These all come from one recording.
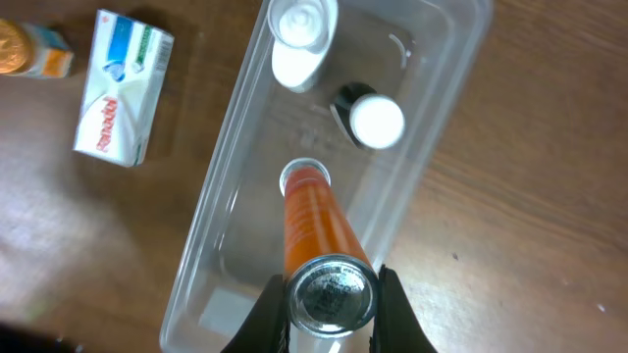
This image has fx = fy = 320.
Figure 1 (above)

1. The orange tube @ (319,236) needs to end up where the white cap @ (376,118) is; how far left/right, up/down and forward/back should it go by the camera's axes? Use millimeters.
35 mm to the right, then 52 mm up, then 86 mm forward
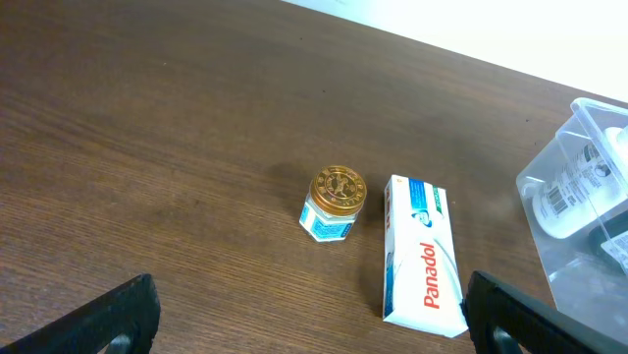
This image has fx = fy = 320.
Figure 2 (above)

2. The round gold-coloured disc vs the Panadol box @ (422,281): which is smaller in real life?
the round gold-coloured disc
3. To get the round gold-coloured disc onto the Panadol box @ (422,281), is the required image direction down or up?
down
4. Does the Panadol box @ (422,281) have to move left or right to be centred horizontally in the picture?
left
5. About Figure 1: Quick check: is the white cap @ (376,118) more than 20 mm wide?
yes
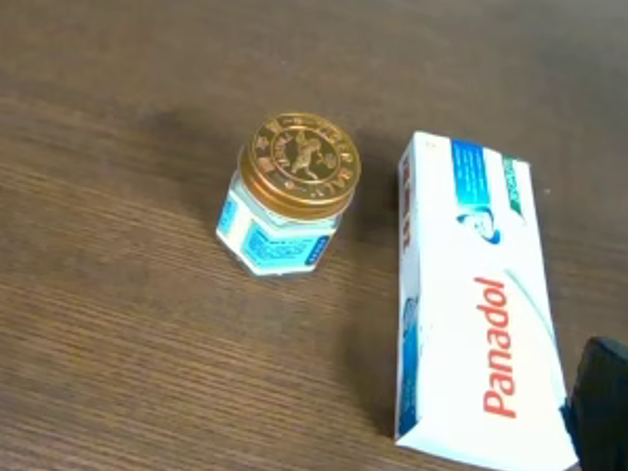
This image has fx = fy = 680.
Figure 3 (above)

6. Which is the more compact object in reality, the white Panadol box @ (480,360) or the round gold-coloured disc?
the round gold-coloured disc
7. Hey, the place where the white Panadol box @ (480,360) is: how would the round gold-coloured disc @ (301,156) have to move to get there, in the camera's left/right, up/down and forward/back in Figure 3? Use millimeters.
57 mm to the right, then 65 mm down, then 8 mm back
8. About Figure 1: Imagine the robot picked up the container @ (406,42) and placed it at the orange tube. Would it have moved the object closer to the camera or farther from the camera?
closer
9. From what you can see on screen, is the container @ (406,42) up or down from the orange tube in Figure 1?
up
